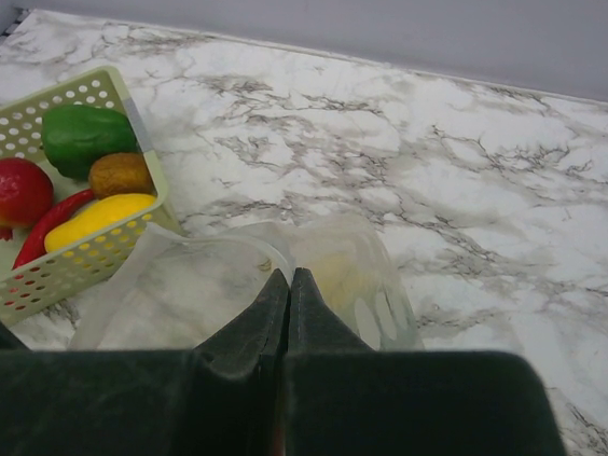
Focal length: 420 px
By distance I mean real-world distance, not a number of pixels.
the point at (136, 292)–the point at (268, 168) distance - 19.2cm.
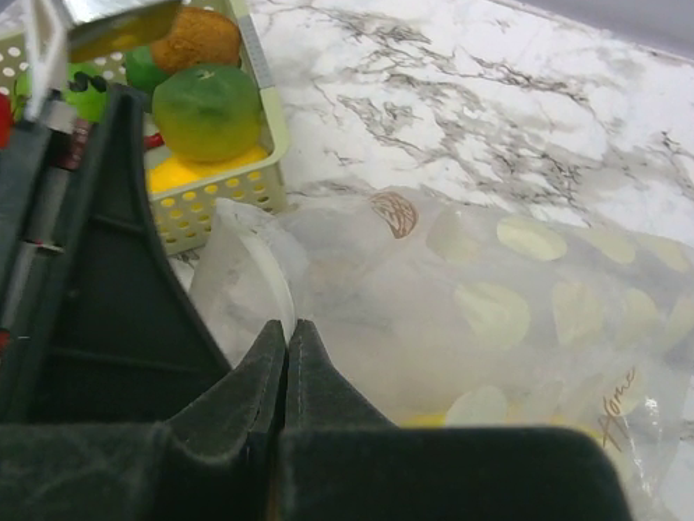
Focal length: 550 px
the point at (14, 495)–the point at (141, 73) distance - 43.8cm.
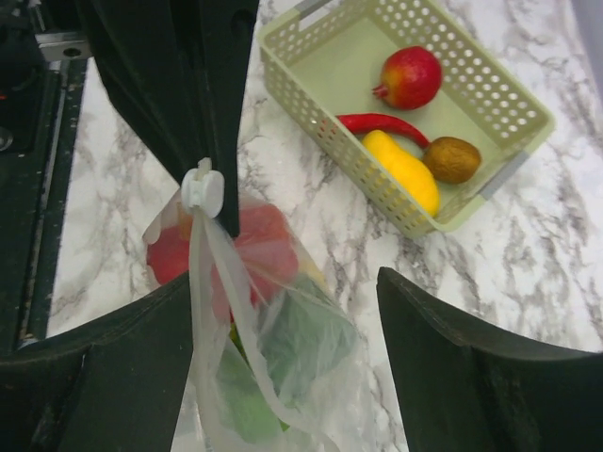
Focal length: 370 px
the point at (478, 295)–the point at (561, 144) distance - 25.8cm.
